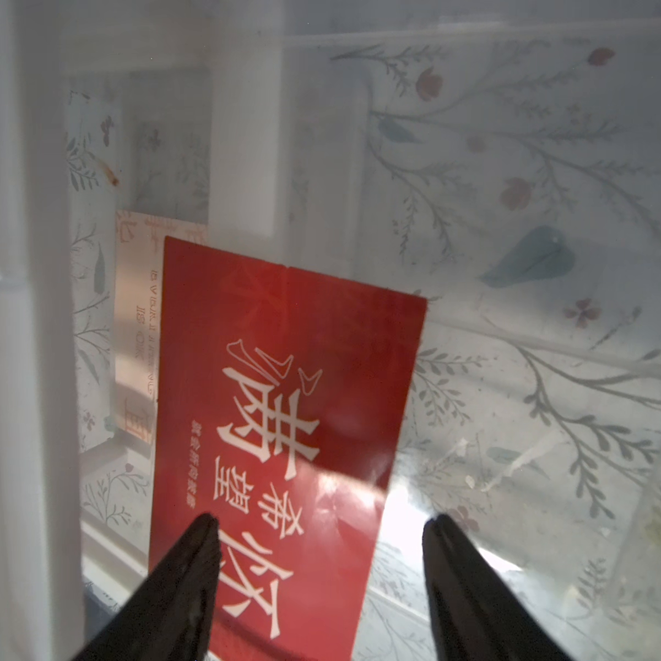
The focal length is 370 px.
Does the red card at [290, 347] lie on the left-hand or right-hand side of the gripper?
Left for the red card.
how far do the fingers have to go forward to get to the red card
Close to 1.2 in.
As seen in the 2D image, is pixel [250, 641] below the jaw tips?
Yes.
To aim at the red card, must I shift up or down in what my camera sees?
Shift up.
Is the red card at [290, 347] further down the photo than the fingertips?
No.
